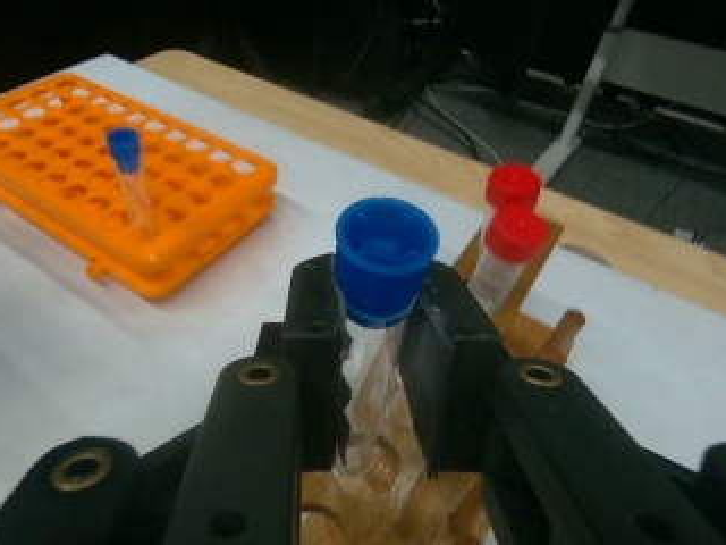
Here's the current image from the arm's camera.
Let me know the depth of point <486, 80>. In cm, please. ~198.6 centimetres
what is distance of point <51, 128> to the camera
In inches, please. ~13.8 inches
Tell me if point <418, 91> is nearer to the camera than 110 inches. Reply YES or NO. YES
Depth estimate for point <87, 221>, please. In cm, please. ~28.5 centimetres
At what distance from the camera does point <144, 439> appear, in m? ~0.244 metres
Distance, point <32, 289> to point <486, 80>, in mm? ~1977 millimetres
